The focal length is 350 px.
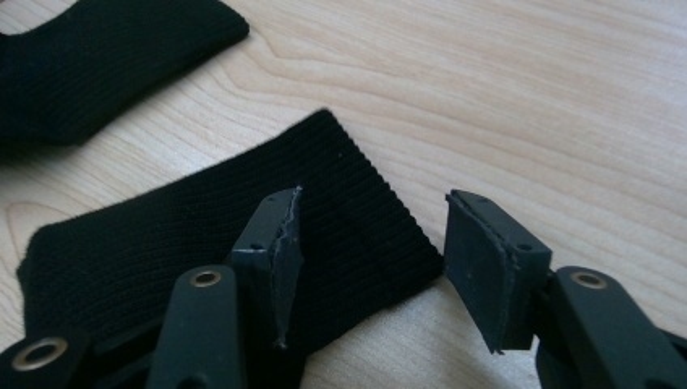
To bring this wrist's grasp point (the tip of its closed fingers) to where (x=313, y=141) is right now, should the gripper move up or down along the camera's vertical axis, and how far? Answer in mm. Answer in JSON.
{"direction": "up", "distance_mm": 24}

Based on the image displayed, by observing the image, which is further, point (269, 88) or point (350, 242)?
point (269, 88)

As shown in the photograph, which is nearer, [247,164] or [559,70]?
[247,164]

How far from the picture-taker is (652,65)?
145 millimetres

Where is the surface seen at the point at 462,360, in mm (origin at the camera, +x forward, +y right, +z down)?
(99, 34, 47)

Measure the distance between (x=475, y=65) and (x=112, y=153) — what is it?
16.0cm

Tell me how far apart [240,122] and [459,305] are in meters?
0.110

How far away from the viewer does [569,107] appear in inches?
5.42

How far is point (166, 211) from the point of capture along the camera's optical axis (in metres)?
0.101

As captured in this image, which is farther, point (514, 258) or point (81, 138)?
point (81, 138)

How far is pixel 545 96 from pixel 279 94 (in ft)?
0.363

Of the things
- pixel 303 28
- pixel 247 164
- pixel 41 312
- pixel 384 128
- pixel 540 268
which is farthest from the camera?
pixel 303 28

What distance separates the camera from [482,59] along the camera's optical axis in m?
0.155

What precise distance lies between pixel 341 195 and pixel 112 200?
0.314 feet

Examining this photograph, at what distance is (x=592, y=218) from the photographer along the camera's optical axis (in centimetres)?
11.5

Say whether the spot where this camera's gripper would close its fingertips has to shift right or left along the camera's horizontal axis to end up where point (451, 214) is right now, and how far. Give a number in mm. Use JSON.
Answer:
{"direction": "right", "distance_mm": 19}

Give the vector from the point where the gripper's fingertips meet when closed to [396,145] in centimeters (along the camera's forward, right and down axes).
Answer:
(2.4, 1.2, -2.6)

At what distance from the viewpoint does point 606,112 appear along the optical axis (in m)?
0.135

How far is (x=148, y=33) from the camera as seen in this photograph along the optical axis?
16.4cm

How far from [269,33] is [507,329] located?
0.549 feet

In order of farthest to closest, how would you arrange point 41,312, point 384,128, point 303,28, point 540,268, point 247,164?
1. point 303,28
2. point 384,128
3. point 247,164
4. point 41,312
5. point 540,268

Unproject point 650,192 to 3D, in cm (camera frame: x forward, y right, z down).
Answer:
(11.8, 10.4, -0.1)

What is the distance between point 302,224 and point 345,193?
1.5 cm

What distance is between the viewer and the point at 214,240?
97 millimetres

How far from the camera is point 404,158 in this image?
133 millimetres

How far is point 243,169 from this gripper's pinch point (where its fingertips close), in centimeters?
4.3

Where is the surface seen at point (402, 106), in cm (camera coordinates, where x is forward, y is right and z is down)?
(14.6, 2.5, -3.6)
